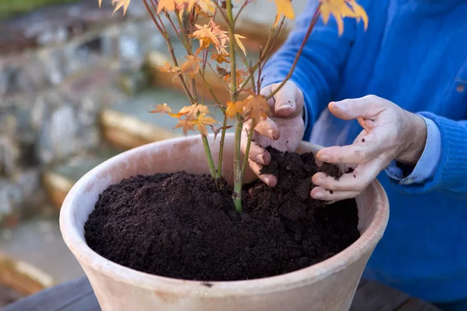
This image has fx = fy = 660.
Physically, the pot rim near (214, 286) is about 0.346 metres in length.
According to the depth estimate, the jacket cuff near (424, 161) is 0.930 metres from the camera.
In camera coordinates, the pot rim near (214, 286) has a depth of 0.712 metres.
